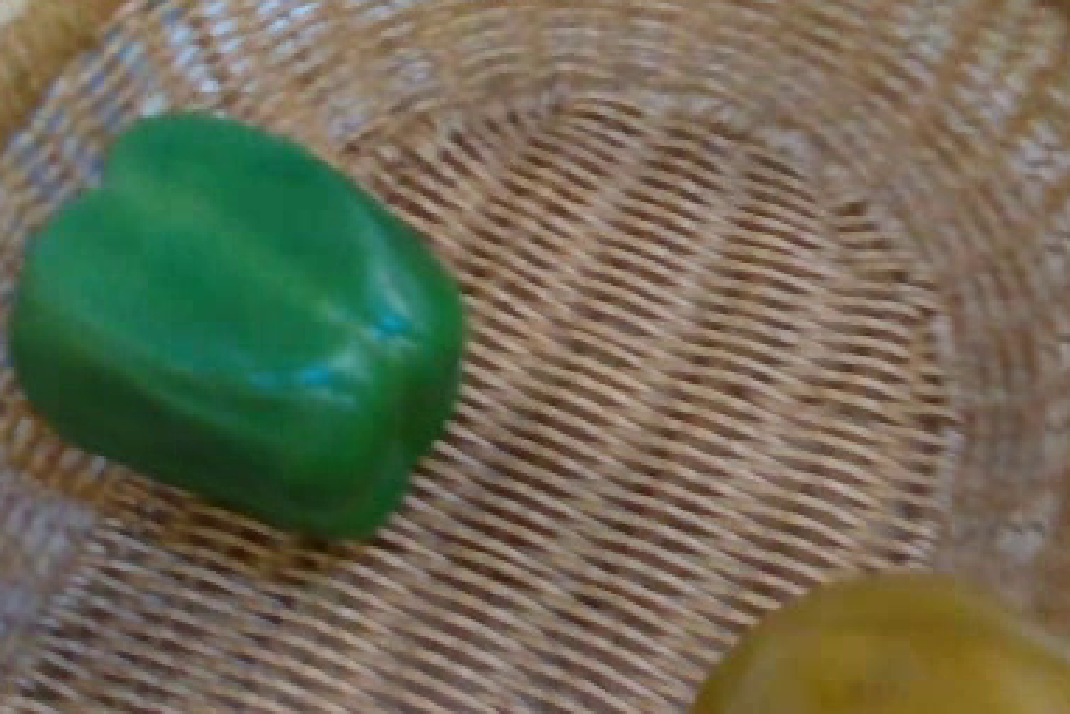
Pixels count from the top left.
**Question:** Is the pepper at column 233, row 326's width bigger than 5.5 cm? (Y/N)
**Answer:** Y

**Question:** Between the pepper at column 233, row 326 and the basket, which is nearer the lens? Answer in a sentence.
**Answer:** That's the pepper.

